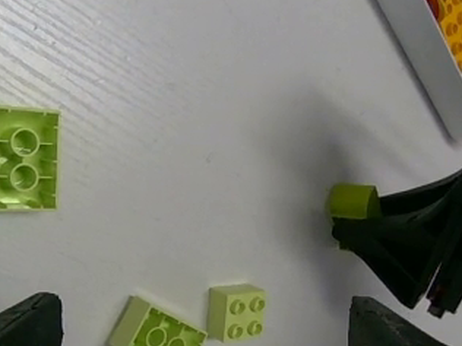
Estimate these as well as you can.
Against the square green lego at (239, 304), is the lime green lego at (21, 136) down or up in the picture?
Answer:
Up
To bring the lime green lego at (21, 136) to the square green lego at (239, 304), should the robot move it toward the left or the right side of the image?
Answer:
Right
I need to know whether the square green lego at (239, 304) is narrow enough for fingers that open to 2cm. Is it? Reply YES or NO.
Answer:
NO
